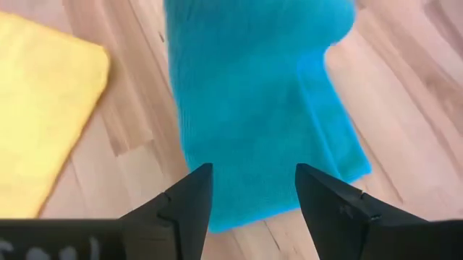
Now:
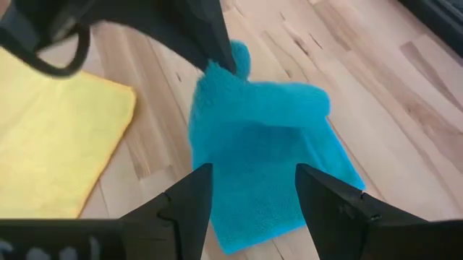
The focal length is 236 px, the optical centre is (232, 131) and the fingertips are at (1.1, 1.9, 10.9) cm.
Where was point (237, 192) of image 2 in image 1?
[227, 171]
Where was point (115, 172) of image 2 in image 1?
[88, 147]
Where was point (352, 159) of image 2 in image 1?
[359, 136]
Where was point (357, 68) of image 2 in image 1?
[371, 31]
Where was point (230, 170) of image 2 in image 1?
[223, 146]
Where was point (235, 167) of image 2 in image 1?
[226, 143]
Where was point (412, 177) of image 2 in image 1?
[424, 158]
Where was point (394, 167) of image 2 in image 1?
[405, 148]
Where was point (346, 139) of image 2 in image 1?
[354, 113]
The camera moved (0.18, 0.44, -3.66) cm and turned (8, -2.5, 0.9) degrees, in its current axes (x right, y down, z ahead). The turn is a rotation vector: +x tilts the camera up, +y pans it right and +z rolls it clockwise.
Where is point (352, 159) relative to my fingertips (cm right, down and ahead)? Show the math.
Same point in image 1: (359, 136)
Lens distortion: small
Without the rotation = (359, 136) rotated by (-8, 2.5, -0.9) degrees = (375, 168)
Parallax in x = 375 - 352 = 23 px
Pixels from centre = 375 - 232 = 143 px
Depth = (focal length * move right - pixels from centre * move ahead) / parallax = (236 * 0.18 - 143 * (-3.66)) / 23 = (42.48 - (-523.38)) / 23 = 565.86 / 23 = 24.6 cm
Right of the camera = (x - centre x) * depth / focal length = (352 - 232) * 24.6 / 236 = 12.5 cm
Down from the camera = (y - centre y) * depth / focal length = (159 - 131) * 24.6 / 236 = 2.9 cm
From the fingertips = (right, down, depth) - fingertips = (12.5, 2.9, 24.6) - (1.1, 1.9, 10.9) = (11.4, 1.0, 13.7) cm
Would the fingertips close on that exact spot? no
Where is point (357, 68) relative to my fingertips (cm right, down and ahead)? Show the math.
Same point in image 1: (371, 31)
Lens distortion: small
Without the rotation = (371, 31) rotated by (-8, 2.5, -0.9) degrees = (377, 64)
Parallax in x = 377 - 357 = 20 px
Pixels from centre = 377 - 232 = 145 px
Depth = (focal length * move right - pixels from centre * move ahead) / parallax = (236 * 0.18 - 145 * (-3.66)) / 20 = (42.48 - (-530.7)) / 20 = 573.18 / 20 = 28.7 cm
Right of the camera ≈ 15.4 cm
Down from the camera ≈ -7.7 cm
From the fingertips = (right, down, depth) - fingertips = (15.4, -7.7, 28.7) - (1.1, 1.9, 10.9) = (14.3, -9.6, 17.8) cm
Would the fingertips close on that exact spot? no
